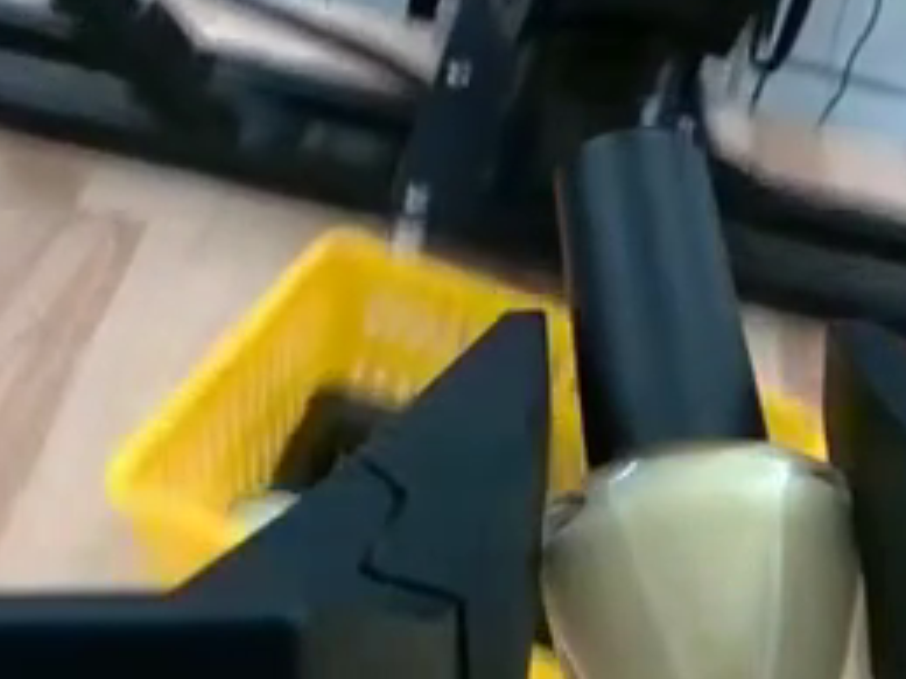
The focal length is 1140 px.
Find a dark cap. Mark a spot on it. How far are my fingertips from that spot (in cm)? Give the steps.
Where the fingertips would meet: pixel (693, 367), depth: about 10.9 cm
Dark cap: pixel (645, 295), depth: about 10.2 cm
Ahead = object depth - fingertip depth = 10.2 - 10.9 = -0.7 cm
Right of the fingertips: about -0.5 cm
Down from the fingertips: about -0.8 cm
Total distance = sqrt(ahead^2 + right^2 + down^2) = sqrt((-0.7)^2 + (-0.5)^2 + (-0.8)^2) = 1.2 cm
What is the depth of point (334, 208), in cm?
43.9
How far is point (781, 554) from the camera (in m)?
0.09
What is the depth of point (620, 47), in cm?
40.7
